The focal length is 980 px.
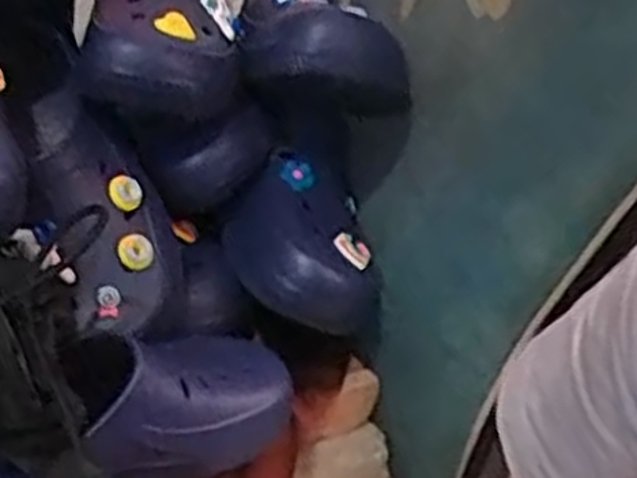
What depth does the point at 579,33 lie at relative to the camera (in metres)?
0.608

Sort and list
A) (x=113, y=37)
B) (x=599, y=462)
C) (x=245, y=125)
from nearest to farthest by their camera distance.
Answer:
(x=599, y=462)
(x=113, y=37)
(x=245, y=125)

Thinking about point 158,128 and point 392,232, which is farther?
point 392,232

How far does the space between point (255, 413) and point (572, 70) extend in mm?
273

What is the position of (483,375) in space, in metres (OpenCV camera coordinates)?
(0.111, 0.094, 0.700)

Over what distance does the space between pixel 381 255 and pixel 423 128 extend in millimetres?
104

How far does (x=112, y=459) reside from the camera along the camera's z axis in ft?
1.714

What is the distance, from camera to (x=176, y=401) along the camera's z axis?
0.547 meters

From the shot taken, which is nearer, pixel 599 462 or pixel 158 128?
pixel 599 462

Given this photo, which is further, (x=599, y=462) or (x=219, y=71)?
(x=219, y=71)

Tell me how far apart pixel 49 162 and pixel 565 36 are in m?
0.321

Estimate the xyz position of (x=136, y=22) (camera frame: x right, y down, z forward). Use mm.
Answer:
(-119, -142, 642)

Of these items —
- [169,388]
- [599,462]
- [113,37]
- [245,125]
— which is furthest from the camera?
[245,125]

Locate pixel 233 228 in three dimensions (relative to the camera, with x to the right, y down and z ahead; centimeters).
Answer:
(-6.6, -0.8, 76.5)

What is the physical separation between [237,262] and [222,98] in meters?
0.146

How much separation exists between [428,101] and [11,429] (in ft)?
1.209

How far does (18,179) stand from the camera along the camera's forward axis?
53.6 cm

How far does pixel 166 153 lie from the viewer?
2.245 ft

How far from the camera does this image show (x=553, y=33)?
623mm

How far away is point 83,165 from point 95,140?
0.74 inches

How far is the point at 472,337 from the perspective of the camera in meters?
0.694

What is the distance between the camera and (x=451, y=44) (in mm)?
700

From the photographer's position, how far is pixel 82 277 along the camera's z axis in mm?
629
